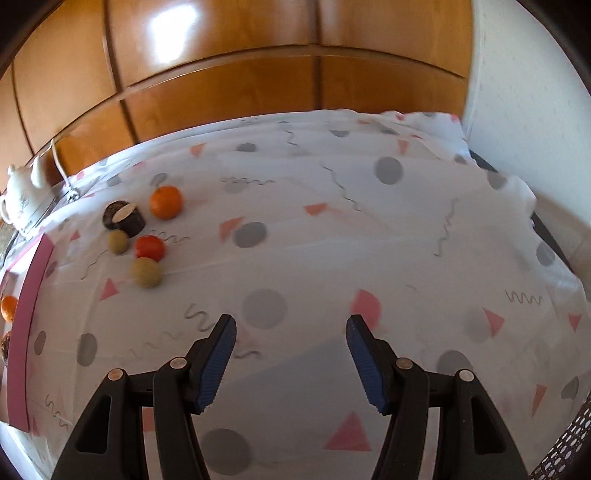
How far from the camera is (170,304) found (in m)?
0.159

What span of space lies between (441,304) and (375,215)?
0.106 metres

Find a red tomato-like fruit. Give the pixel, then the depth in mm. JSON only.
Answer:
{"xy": [150, 247], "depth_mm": 176}

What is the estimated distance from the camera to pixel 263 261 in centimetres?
18.0

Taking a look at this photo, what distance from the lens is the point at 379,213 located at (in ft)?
0.684

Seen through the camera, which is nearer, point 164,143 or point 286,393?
point 286,393

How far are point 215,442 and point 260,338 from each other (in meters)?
0.075

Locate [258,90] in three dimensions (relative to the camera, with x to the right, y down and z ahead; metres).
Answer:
(-0.059, -0.309, 0.336)

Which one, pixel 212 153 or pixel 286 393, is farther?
pixel 212 153

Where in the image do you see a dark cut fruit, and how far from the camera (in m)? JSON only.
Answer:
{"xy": [124, 218], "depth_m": 0.199}

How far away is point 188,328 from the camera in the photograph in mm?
146

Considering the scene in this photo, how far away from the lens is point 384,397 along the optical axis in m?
0.062

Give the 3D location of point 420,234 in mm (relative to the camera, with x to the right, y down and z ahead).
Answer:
(122, -22, 188)

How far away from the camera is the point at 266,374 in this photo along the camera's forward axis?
123 mm

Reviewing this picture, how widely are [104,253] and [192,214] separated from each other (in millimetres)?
121

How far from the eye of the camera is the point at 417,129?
1.049 feet

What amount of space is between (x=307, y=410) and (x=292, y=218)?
0.161 metres

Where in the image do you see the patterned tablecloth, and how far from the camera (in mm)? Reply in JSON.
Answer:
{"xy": [332, 229], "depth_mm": 198}

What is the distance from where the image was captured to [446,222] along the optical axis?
192mm

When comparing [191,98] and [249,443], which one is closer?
[249,443]
